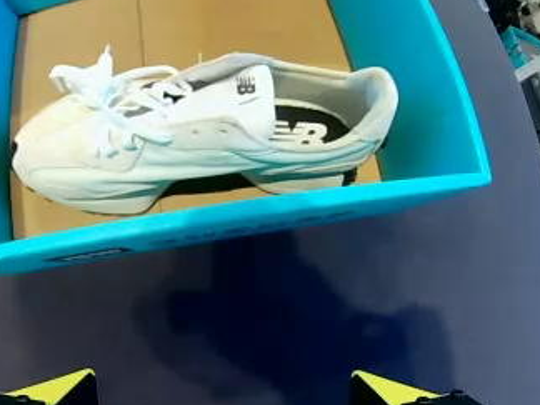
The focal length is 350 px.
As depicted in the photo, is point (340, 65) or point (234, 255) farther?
point (340, 65)

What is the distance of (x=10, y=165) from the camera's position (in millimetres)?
269

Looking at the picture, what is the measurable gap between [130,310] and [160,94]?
0.181 meters

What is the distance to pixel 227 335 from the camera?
0.935 feet

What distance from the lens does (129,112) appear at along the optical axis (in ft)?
0.686

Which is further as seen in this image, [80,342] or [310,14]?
[310,14]

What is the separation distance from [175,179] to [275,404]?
217 millimetres

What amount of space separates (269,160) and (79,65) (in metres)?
0.231

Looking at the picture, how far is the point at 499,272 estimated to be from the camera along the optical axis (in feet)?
1.163

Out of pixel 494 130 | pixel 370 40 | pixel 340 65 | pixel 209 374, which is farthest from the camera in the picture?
pixel 494 130

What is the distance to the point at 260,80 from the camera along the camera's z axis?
0.685 ft

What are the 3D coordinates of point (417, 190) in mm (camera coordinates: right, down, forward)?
(84, -9, 188)

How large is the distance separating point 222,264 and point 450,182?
19.3 cm

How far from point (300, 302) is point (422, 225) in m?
0.151

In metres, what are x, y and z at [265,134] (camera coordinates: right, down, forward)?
(-0.002, -0.041, 0.210)

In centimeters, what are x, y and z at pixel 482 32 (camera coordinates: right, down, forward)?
(33.7, -27.4, 42.9)

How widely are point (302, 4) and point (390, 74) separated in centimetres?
14.6

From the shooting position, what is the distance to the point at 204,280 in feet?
0.949

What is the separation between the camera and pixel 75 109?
0.723 feet

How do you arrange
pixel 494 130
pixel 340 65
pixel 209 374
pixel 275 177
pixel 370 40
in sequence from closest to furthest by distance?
1. pixel 275 177
2. pixel 209 374
3. pixel 370 40
4. pixel 340 65
5. pixel 494 130

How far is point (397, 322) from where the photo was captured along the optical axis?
318mm

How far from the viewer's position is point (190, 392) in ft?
0.885

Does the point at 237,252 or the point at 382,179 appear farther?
the point at 382,179
